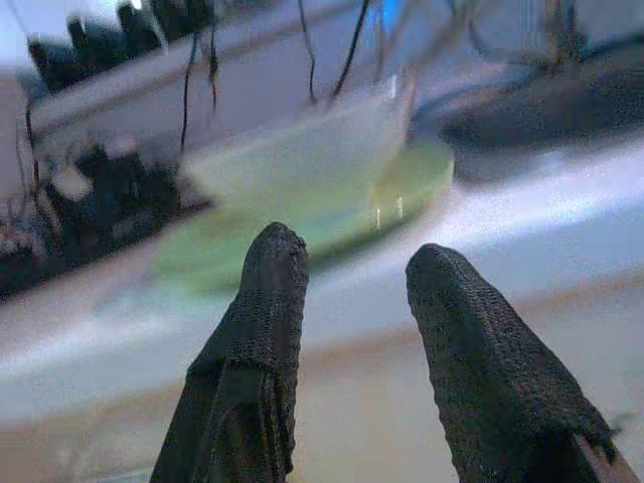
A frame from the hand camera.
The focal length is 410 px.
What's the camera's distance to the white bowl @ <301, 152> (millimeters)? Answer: about 205 millimeters
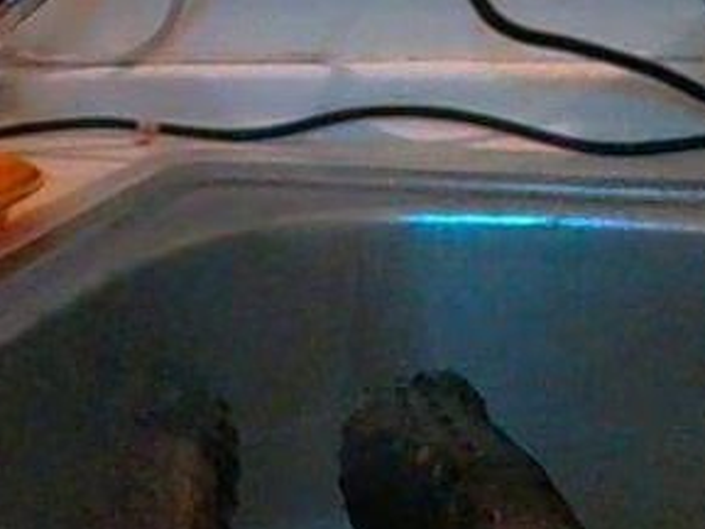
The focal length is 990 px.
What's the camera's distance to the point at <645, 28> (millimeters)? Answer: about 433 millimeters
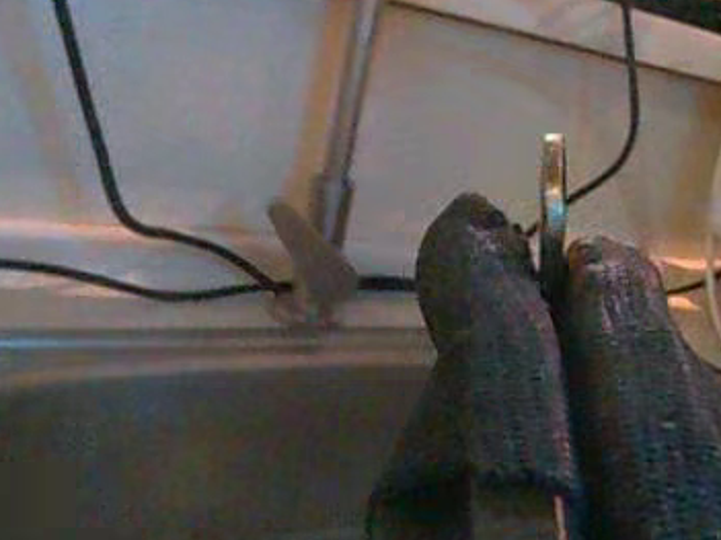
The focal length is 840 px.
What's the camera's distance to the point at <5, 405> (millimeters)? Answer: about 395 millimeters
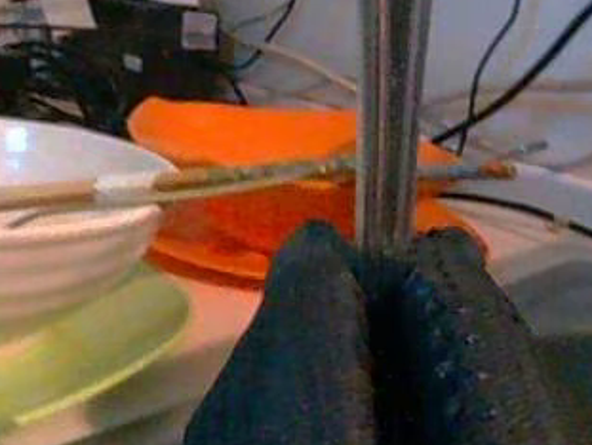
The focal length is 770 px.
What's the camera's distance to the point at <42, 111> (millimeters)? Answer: about 573 millimeters
